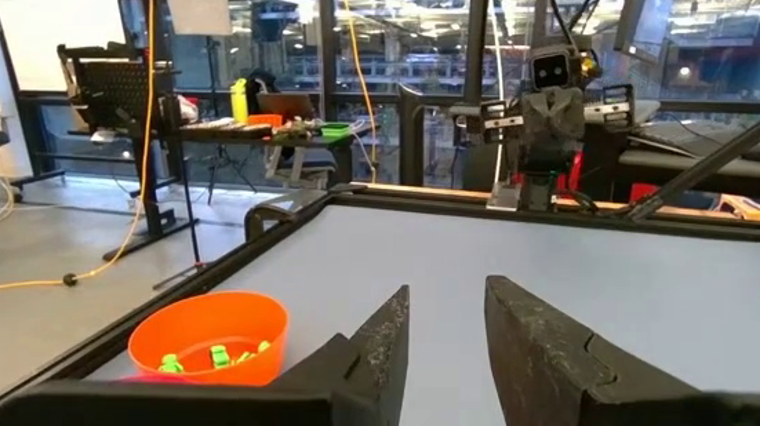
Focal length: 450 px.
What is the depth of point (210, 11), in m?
3.499
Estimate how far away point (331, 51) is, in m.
3.651
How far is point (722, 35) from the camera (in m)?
3.226
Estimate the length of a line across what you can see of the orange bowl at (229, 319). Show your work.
True span ≈ 12.0 cm
Edge pixels: (133, 332), (286, 341)
Apparent span = √((286 − 133)² + (341 − 332)²) = 153 px
